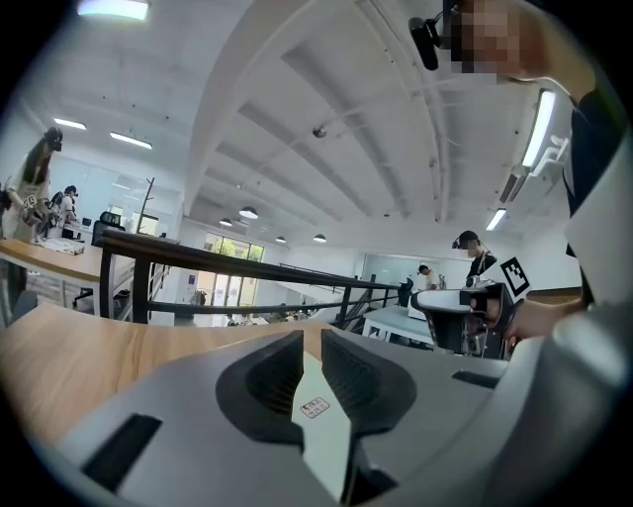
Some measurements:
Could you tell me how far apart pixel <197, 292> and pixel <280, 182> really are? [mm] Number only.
6475
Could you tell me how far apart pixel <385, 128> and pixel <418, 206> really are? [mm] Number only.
3250
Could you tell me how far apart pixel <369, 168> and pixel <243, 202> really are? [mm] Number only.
5448
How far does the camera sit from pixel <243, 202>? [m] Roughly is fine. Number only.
6.27
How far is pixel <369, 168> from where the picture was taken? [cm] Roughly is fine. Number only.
345
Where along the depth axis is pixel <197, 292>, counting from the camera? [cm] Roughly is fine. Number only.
619
